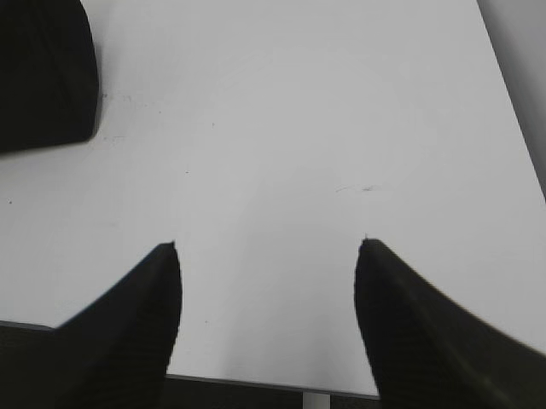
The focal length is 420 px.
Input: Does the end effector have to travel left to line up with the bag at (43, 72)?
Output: yes
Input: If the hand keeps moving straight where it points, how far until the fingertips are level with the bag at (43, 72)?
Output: 25 cm
